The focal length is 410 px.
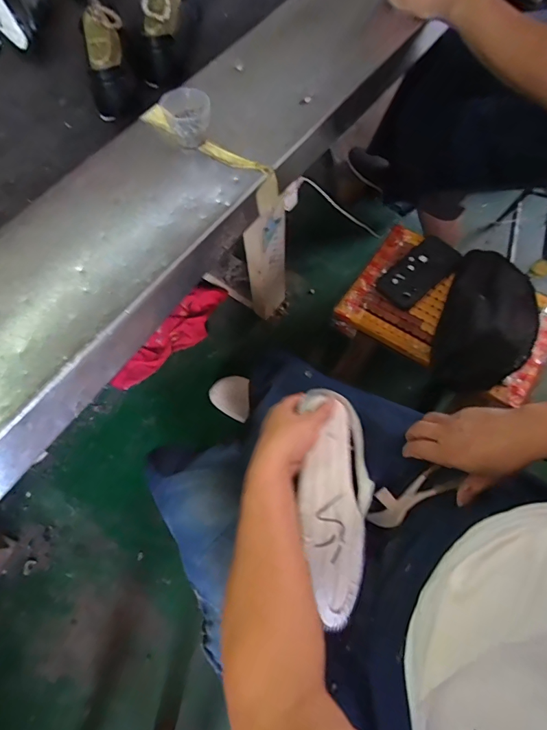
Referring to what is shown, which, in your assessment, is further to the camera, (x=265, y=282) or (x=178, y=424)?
(x=178, y=424)

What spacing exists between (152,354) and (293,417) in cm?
83.5

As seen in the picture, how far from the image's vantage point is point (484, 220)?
128.4cm

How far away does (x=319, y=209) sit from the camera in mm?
1348

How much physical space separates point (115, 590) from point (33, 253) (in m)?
0.830

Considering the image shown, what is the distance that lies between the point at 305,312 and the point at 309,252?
0.239 m

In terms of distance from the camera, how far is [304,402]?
53.4 centimetres

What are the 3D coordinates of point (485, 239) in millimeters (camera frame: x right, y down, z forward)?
(707, -419, 1359)

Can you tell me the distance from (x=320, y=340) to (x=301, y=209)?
0.467m

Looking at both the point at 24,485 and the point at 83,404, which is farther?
the point at 24,485

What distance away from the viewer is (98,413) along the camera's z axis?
1.144 m

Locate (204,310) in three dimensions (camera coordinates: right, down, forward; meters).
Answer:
(-0.208, -0.167, 1.236)

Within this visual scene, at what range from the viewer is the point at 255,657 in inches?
12.44

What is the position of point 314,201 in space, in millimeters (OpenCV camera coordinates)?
(136, -540, 1347)

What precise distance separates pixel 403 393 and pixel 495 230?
0.642 metres

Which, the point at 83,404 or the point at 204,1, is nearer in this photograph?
the point at 83,404

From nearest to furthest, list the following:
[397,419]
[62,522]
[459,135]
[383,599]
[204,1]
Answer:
[383,599], [397,419], [204,1], [459,135], [62,522]

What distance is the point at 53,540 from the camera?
1.017 meters

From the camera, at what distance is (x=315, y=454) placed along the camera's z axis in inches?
19.55

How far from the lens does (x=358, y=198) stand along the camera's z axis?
1.434 meters

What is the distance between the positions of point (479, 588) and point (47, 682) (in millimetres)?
1042

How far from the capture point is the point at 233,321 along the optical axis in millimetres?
1254

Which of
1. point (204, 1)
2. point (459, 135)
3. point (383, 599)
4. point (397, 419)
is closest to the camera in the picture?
point (383, 599)
